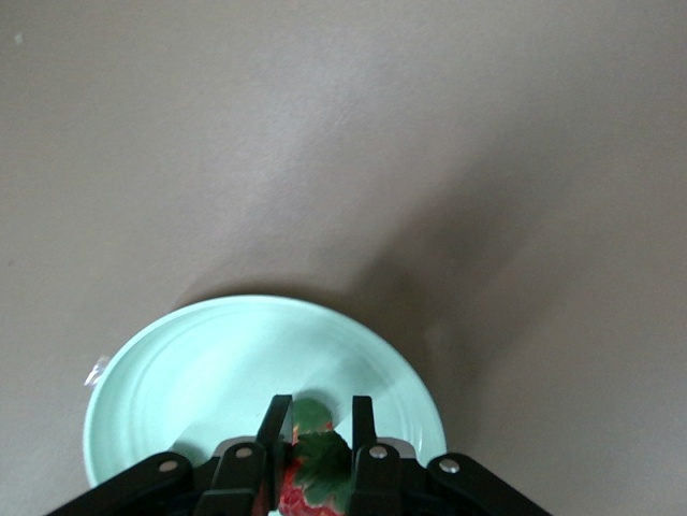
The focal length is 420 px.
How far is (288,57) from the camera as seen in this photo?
19.7 cm

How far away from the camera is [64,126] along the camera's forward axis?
0.209 metres

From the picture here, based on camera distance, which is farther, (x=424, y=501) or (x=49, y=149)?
(x=49, y=149)

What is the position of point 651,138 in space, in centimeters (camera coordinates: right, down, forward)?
(14.7, -6.0, 19.9)

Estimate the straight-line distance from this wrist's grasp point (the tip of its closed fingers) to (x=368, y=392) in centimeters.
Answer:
6.9

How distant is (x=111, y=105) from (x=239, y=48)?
0.071 meters

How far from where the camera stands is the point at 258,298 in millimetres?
202

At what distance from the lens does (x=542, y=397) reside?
0.235m

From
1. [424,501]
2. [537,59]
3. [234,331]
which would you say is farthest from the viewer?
[234,331]

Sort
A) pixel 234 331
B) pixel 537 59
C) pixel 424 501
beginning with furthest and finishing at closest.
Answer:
pixel 234 331, pixel 537 59, pixel 424 501

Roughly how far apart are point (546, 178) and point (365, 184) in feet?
0.296

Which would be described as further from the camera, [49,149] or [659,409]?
[659,409]

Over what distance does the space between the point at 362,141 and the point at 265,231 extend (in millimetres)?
67

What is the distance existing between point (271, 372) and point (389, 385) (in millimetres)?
66

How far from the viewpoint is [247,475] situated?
10.6 cm

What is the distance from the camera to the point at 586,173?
0.204 m

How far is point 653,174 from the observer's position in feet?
0.667

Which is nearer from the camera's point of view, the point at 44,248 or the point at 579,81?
the point at 579,81

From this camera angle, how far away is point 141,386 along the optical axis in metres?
0.230

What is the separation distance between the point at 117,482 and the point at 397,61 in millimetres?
193

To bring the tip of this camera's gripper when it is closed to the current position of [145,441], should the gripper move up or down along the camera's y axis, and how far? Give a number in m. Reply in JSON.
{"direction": "down", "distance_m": 0.043}

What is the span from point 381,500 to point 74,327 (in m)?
0.220

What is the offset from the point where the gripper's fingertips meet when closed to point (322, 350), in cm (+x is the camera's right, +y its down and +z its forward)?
(-0.3, -1.5, 6.0)

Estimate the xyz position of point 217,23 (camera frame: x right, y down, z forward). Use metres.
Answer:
(-0.061, -0.113, 0.194)

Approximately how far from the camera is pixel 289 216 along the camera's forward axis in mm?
215

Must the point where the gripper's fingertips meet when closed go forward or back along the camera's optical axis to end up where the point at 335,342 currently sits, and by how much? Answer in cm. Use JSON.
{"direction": "forward", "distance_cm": 5.6}

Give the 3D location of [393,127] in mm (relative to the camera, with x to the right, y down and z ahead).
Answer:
(23, -66, 203)
